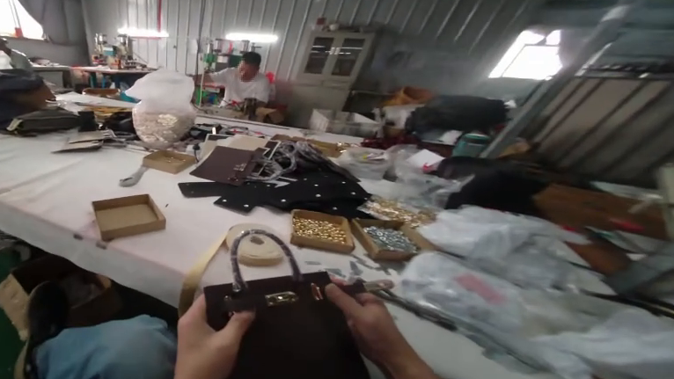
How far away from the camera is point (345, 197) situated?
89.3 cm

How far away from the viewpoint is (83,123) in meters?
0.948

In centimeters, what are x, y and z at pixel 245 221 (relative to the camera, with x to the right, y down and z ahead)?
(-21.3, 11.1, 68.1)

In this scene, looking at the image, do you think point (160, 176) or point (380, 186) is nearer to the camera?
point (160, 176)

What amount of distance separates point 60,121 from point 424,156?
1.611 meters

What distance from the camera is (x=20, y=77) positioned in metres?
0.797

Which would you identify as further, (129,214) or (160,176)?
(160,176)

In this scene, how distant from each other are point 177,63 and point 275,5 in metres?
1.942

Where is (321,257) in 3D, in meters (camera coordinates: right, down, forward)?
(-0.035, 0.202, 0.674)

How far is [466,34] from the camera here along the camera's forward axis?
4369 millimetres

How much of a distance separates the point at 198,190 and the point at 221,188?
0.074 m

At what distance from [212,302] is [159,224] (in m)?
0.309

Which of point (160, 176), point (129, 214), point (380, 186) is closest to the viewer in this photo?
point (129, 214)

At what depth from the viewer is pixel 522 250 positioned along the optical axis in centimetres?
84.8

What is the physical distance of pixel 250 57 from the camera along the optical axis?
2.037 meters

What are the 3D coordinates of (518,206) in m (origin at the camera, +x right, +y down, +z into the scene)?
(0.486, 0.067, 1.175)

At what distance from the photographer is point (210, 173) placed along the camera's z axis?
870mm

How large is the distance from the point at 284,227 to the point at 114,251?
16.05 inches

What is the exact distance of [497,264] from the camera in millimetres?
778

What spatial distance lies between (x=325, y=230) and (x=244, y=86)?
1.950 m

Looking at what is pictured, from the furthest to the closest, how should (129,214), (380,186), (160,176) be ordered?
(380,186)
(160,176)
(129,214)

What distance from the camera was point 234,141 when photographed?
3.367ft
